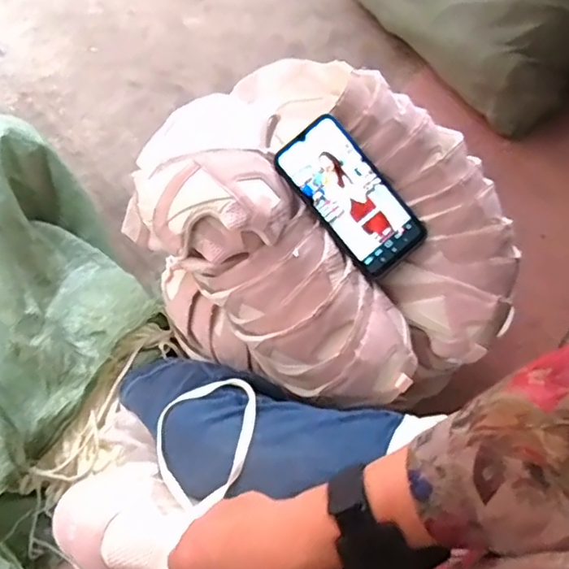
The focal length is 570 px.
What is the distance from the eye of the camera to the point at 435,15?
3.475 feet

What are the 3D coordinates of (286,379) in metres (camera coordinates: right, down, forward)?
(0.002, 0.100, 0.608)

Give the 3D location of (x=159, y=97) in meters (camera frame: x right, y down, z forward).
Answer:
(-0.265, -0.396, 1.220)

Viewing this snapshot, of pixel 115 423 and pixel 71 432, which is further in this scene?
pixel 71 432

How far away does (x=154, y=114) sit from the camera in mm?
1188

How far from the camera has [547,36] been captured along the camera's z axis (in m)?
1.011

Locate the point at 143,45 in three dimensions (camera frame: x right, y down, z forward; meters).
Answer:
(-0.316, -0.535, 1.288)

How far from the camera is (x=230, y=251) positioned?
56.0 cm

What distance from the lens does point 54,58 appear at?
1.267m

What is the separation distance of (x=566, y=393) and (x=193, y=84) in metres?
1.135

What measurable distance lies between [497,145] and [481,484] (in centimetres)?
99.2

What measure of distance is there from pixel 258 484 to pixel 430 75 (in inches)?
41.00

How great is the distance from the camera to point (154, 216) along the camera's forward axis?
576 mm

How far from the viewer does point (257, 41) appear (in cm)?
128.4

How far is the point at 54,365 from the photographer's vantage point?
78.6cm

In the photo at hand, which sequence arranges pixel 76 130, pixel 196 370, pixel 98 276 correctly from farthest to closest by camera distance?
pixel 76 130
pixel 98 276
pixel 196 370

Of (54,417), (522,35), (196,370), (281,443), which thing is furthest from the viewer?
(522,35)

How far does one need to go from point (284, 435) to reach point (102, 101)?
98.5 centimetres

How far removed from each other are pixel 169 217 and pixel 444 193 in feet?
0.935

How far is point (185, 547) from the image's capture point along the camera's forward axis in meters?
0.355

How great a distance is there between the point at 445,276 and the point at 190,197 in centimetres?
27.7

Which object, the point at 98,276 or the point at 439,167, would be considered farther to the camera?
the point at 98,276

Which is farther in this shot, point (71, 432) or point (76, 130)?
point (76, 130)
